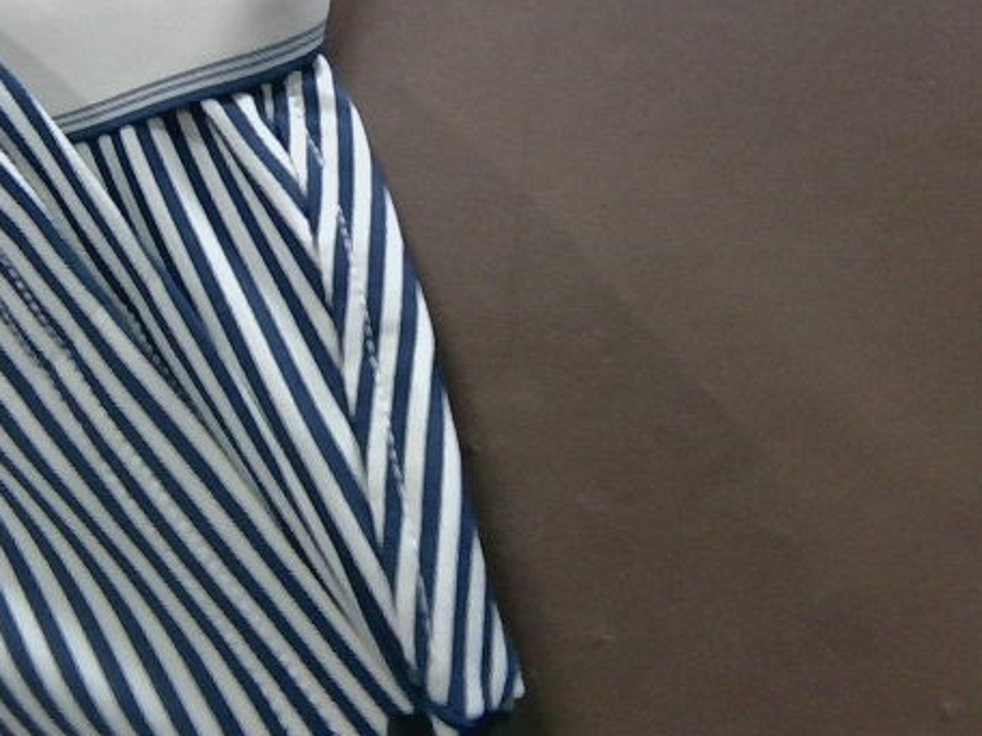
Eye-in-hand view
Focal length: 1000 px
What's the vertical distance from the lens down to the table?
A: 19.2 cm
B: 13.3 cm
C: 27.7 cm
A
